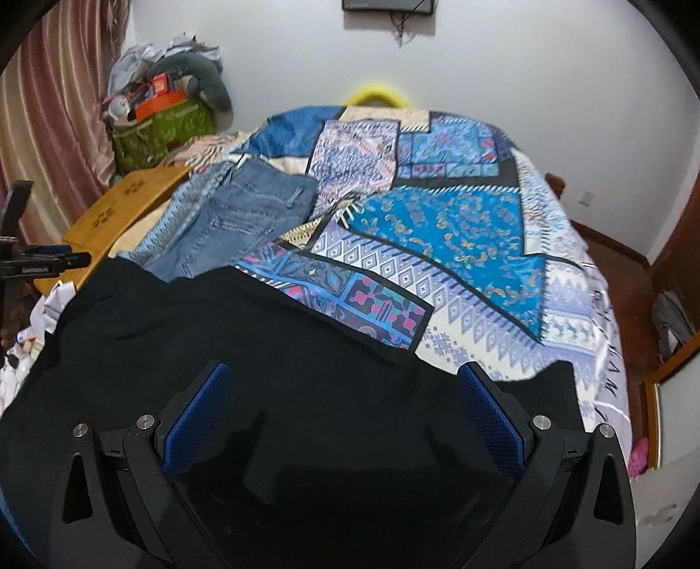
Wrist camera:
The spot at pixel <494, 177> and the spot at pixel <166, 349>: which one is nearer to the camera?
The spot at pixel <166, 349>.
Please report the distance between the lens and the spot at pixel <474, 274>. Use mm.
252 millimetres.
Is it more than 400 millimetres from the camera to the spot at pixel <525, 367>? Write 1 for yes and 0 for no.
0
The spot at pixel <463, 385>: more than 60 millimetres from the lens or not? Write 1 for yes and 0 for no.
1
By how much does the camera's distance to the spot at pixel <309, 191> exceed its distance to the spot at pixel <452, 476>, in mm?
304 millimetres.
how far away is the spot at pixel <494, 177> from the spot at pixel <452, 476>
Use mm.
439 millimetres.
